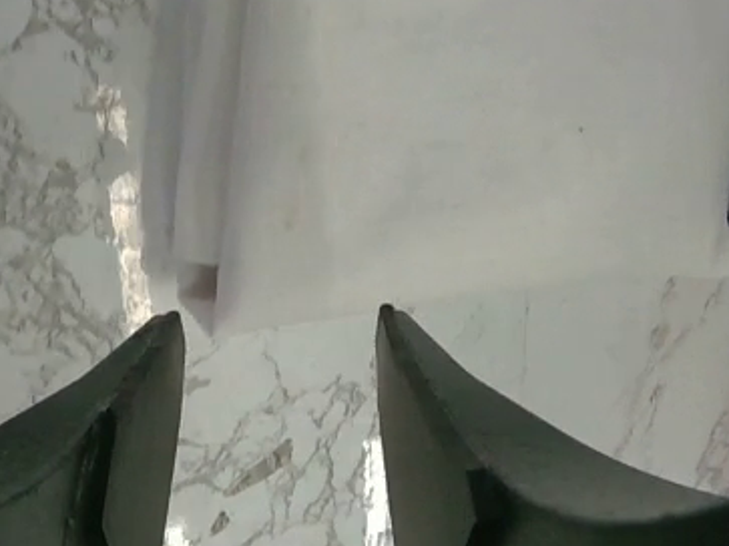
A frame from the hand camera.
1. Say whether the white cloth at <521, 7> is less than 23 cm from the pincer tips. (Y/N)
Y
